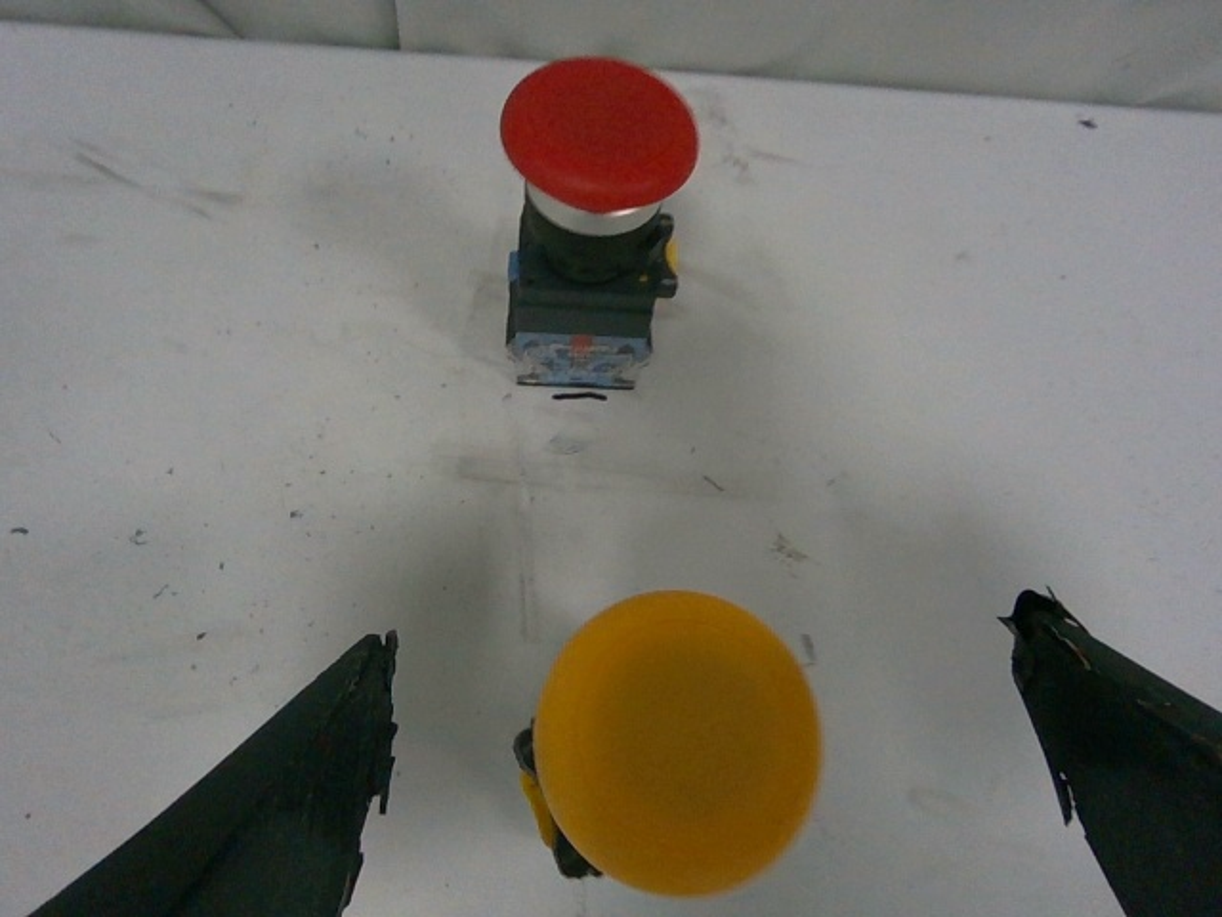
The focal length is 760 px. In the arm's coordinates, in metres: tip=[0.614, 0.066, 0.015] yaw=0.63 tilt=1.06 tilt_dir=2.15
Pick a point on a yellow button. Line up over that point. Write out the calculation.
Yellow button: pixel (674, 765)
Spot straight below the gripper: (667, 646)
Error right in the image: about 0.001 m
Error up in the image: about -0.016 m
Image right, in the arm's axes = (cos(yaw), sin(yaw)) = (cos(0.63), sin(0.63)) = (0.808, 0.589)
Image up, in the arm's axes = (-sin(yaw), cos(yaw)) = (-0.589, 0.808)
Move = error right * image right + error up * image up = 0.001 * (0.808, 0.589) + (-0.016) * (-0.589, 0.808) = (0.010, -0.012) m
Target = tip + move = (0.614, 0.066) + (0.010, -0.012) = (0.624, 0.054) m
Distance to move = sqrt(0.010^2 + (-0.012)^2) = 0.016 m
Lined up before the move (within 0.02 m)? 0.016 < 0.02, so yes
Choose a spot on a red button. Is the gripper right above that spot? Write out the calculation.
Red button: pixel (594, 213)
Spot straight below the gripper: (667, 646)
Error right in the image: about -0.012 m
Error up in the image: about 0.084 m
Image right, in the arm's axes = (cos(yaw), sin(yaw)) = (cos(0.63), sin(0.63)) = (0.808, 0.589)
Image up, in the arm's axes = (-sin(yaw), cos(yaw)) = (-0.589, 0.808)
Move = error right * image right + error up * image up = -0.012 * (0.808, 0.589) + 0.084 * (-0.589, 0.808) = (-0.059, 0.061) m
Target = tip + move = (0.614, 0.066) + (-0.059, 0.061) = (0.555, 0.127) m
Distance to move = sqrt((-0.059)^2 + 0.061^2) = 0.085 m
Lined up (within 0.02 m)? 0.085 >= 0.02, so no
